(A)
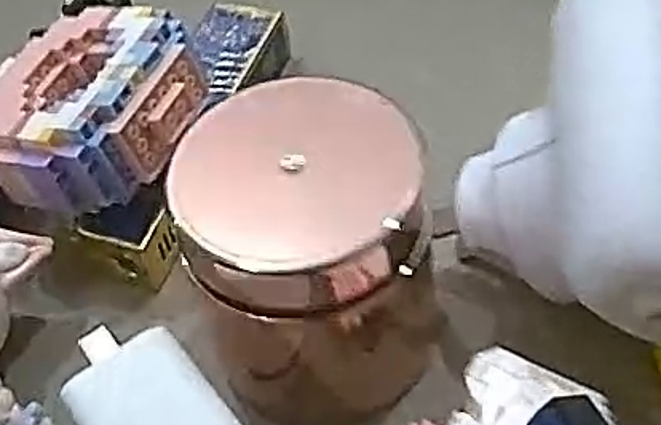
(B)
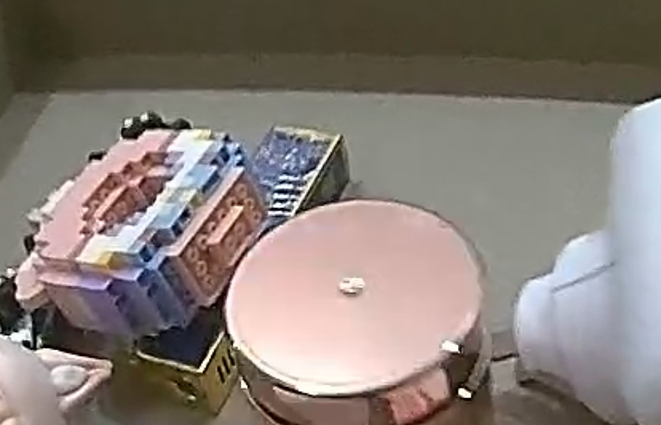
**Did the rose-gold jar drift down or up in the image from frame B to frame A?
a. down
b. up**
b

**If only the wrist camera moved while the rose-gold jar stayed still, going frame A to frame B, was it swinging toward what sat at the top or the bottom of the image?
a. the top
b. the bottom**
a

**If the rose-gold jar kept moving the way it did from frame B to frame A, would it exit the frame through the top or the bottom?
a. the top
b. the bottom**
a

